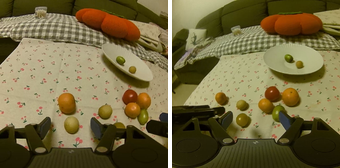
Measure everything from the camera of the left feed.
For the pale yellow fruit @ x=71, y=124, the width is 0.024 metres.
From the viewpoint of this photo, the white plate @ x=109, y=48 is 0.344 metres away.
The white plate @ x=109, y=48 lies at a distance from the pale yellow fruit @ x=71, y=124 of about 0.317 metres.
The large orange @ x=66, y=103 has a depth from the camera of 0.174 metres.
